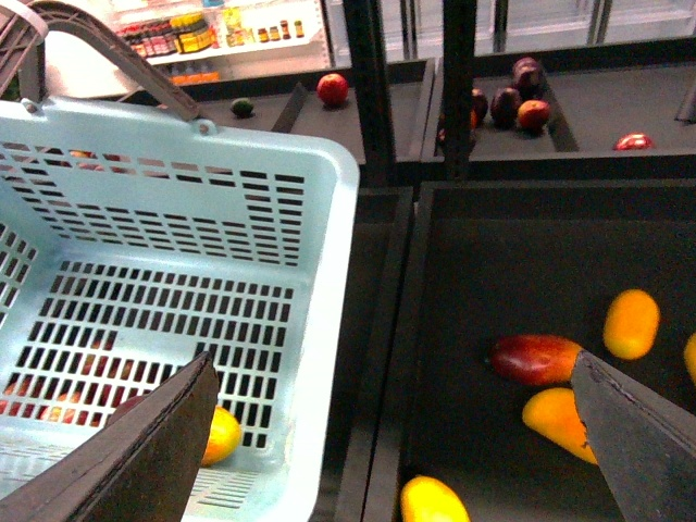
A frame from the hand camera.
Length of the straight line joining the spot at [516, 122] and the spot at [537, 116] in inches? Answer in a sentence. The actual distance between the spot at [516, 122] and the spot at [537, 116] is close to 1.8 inches.
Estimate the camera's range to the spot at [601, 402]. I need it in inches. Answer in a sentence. Relative to the camera, the spot at [601, 402] sits at a depth of 3.5 inches.
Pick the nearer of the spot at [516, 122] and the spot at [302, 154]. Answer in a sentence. Measured from the camera, the closer of the spot at [516, 122] and the spot at [302, 154] is the spot at [302, 154].
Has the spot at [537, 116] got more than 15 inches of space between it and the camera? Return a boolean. true
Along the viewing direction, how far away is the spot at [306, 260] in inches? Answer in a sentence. The distance between the lens and the spot at [306, 260] is 18.6 inches.
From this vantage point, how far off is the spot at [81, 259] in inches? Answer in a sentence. Measured from the camera, the spot at [81, 259] is 19.8 inches away.
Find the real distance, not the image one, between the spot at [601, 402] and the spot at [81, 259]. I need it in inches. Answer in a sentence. In the real scene, the spot at [601, 402] and the spot at [81, 259] are separated by 21.8 inches, point to point.
